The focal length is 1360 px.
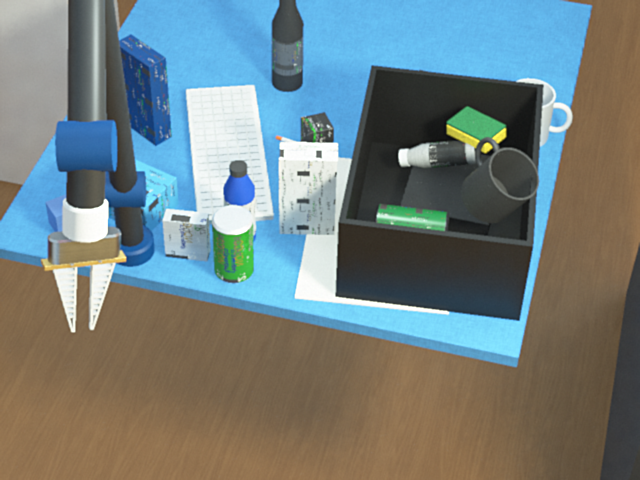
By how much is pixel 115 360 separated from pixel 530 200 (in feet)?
4.465

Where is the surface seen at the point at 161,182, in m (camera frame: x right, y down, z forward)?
(-0.269, -0.098, 2.310)

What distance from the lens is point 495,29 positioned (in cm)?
274.6

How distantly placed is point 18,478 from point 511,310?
129.1 centimetres

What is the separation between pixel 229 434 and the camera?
3033 millimetres

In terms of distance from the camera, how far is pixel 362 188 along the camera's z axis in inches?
93.98

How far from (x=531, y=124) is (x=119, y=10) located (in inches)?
81.86

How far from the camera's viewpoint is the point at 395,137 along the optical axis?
8.096 feet

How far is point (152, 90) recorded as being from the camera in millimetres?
2383

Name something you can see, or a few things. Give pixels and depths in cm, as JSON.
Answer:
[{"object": "keyboard", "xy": [224, 141], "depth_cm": 246.0}, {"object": "can", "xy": [233, 244], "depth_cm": 216.5}]

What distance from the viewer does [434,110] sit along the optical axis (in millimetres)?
2410

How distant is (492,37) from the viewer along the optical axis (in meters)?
2.727

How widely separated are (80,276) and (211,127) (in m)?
1.007

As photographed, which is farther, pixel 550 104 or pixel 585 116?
pixel 585 116

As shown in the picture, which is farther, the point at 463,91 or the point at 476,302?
the point at 463,91

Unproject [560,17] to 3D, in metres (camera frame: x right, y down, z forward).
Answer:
(0.491, -0.455, 2.780)

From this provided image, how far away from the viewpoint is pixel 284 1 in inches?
96.96

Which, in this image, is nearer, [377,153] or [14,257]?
[14,257]
